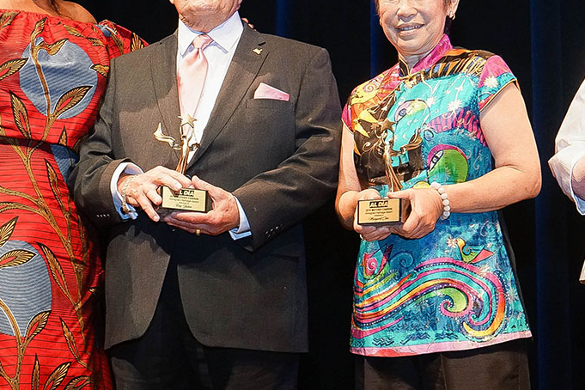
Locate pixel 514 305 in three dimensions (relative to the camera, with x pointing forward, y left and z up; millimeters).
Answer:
(2255, -500, -249)

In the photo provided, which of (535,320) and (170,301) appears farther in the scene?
(535,320)

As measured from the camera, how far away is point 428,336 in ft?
7.34

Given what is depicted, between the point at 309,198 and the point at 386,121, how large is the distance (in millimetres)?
264

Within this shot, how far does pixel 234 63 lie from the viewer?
2595 mm

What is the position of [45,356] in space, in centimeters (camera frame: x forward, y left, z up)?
(249, 59, -39)

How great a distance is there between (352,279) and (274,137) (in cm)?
100

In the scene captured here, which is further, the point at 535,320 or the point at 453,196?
the point at 535,320

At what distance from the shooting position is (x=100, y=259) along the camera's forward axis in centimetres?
274

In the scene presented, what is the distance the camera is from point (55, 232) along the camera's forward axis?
257cm

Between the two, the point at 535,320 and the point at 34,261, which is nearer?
the point at 34,261

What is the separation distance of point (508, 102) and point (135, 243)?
0.95 m

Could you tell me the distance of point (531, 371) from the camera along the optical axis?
327 cm

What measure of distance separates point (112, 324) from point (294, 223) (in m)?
0.49

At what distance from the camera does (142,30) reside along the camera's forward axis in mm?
3558

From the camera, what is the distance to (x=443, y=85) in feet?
7.95

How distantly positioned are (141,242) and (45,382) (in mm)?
401

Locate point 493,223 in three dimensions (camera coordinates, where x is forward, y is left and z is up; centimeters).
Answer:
(235, -47, -7)

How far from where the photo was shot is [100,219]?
2.51 meters

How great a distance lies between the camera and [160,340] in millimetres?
2385

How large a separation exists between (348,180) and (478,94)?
1.31 ft
